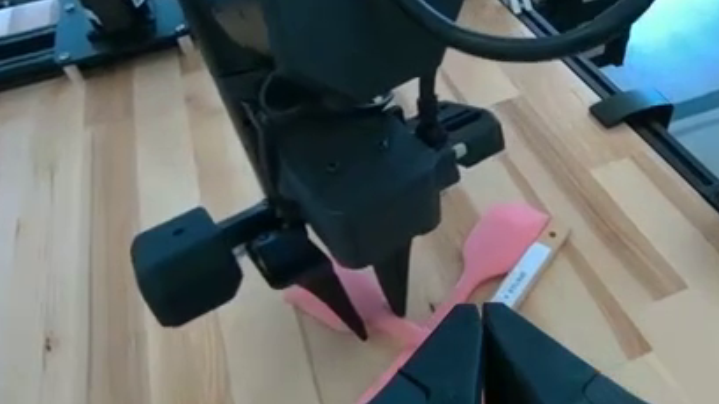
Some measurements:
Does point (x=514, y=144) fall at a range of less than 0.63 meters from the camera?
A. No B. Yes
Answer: B
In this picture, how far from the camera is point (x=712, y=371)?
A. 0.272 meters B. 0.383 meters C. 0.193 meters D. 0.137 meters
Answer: A
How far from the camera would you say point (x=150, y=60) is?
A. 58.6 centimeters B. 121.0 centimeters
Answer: A
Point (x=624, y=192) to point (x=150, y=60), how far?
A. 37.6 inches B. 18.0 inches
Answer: B
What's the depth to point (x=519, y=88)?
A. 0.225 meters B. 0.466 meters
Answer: B
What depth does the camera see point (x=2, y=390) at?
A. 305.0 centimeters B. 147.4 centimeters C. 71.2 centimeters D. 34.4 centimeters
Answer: D
